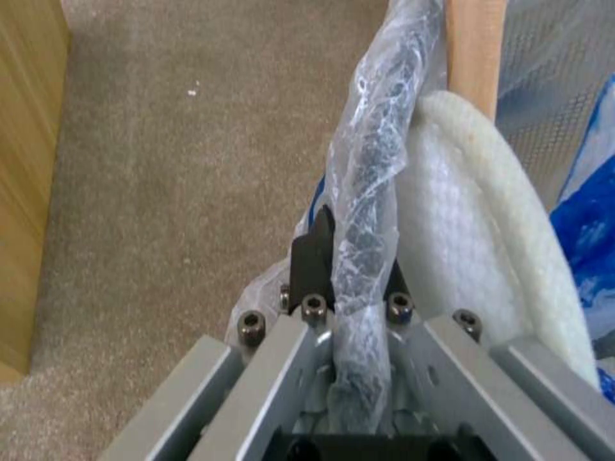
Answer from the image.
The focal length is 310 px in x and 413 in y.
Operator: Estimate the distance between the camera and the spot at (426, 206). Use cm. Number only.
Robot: 11.6
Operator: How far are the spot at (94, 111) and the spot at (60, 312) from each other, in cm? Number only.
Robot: 21.5
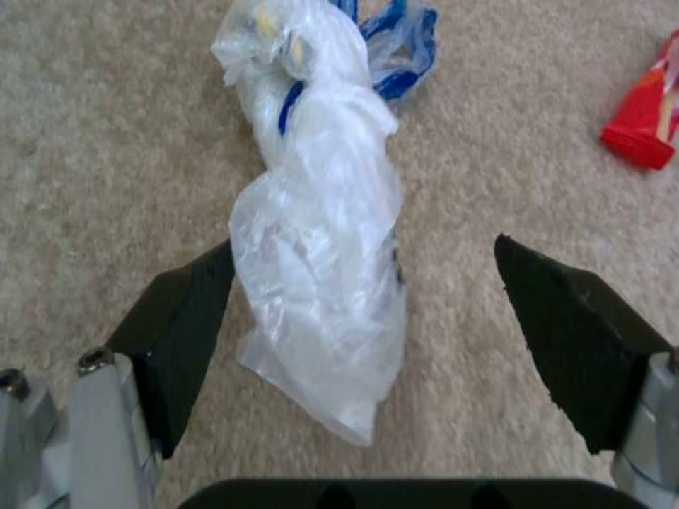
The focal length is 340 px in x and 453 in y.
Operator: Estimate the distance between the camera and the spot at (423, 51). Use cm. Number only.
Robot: 20.9
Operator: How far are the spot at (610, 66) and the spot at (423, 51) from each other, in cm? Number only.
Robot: 15.3
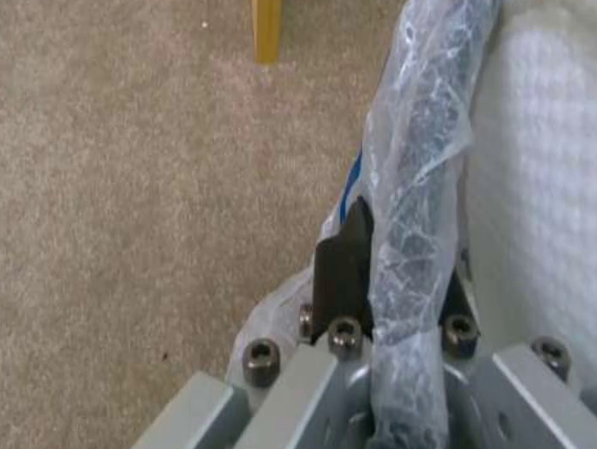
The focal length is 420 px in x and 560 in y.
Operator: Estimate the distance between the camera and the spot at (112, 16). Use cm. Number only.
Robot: 48.5
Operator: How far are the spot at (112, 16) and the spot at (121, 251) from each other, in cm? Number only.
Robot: 22.3
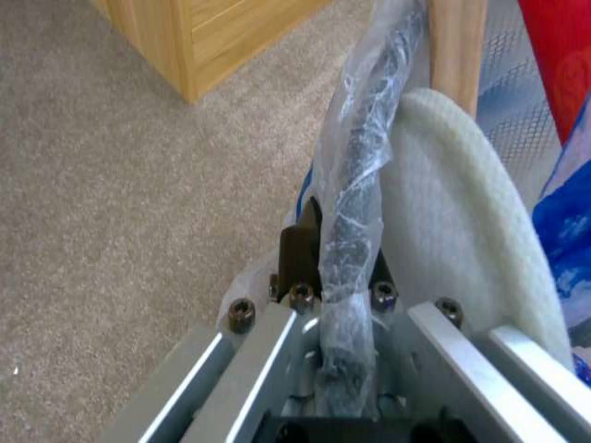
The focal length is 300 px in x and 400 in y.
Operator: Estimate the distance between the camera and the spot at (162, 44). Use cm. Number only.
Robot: 43.9
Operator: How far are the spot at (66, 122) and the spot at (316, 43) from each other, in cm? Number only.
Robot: 43.2
